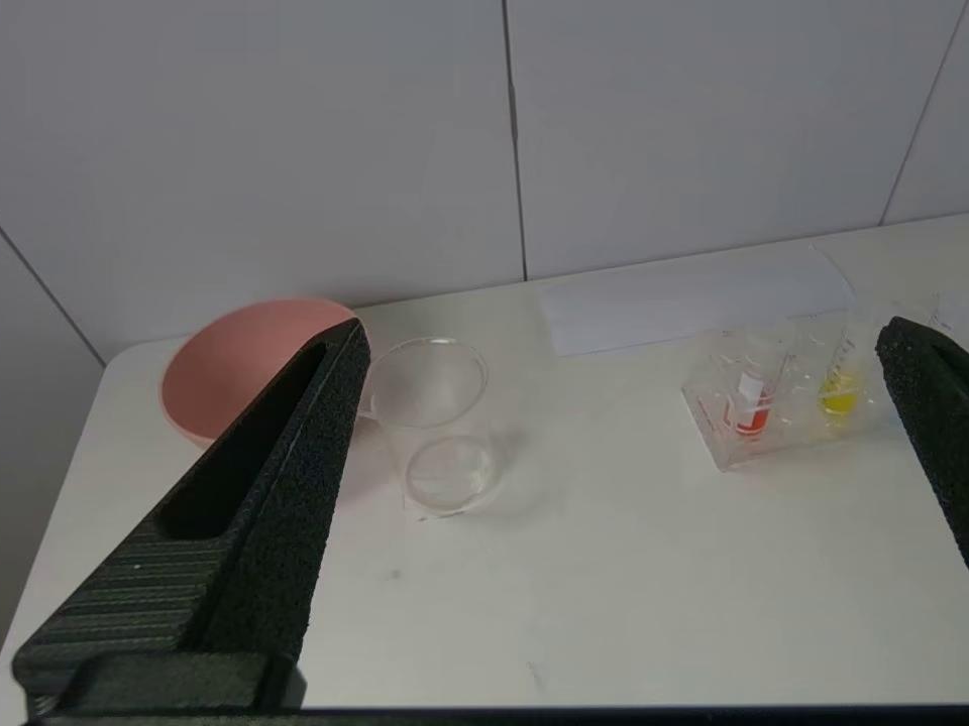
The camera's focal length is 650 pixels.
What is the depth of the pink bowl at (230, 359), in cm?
47.8
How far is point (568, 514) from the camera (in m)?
0.472
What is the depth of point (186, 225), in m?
0.528
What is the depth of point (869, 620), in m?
0.416
